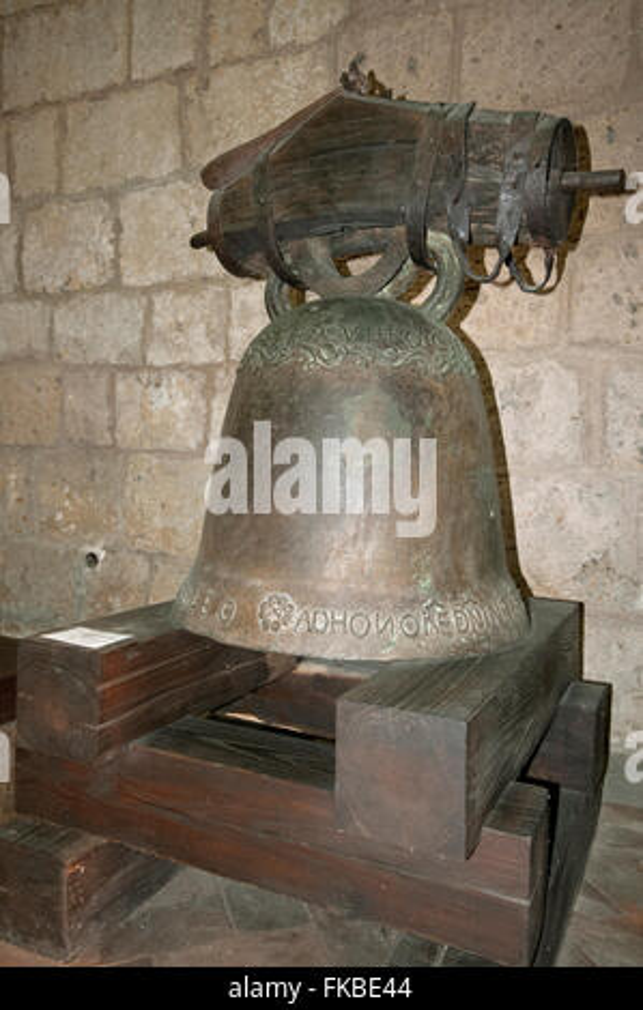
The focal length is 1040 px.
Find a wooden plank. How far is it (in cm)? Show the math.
Pixel: (289, 832)
Endpoints: (22, 755), (538, 905)
Apparent size = √((538 − 22)² + (905 − 755)²) = 537 px
True size ≈ 102.0 cm
Distance = focal length × true size ÷ apparent size = 1040 × 102.0 ÷ 537 = 197.5 cm
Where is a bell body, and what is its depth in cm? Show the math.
Pixel: (366, 546)
Endpoints: (358, 658), (362, 297)
Apparent size = √((362 − 358)² + (658 − 297)²) = 361 px
True size ≈ 72.2 cm
Distance = focal length × true size ÷ apparent size = 1040 × 72.2 ÷ 361 = 208.0 cm
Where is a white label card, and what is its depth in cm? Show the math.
Pixel: (87, 637)
Endpoints: (41, 637), (132, 637)
Apparent size = 132 − 41 = 91 px
True size ≈ 18.3 cm
Distance = focal length × true size ÷ apparent size = 1040 × 18.3 ÷ 91 = 209.1 cm
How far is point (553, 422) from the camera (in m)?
2.917
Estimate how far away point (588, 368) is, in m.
2.858
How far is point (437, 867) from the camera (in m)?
1.806
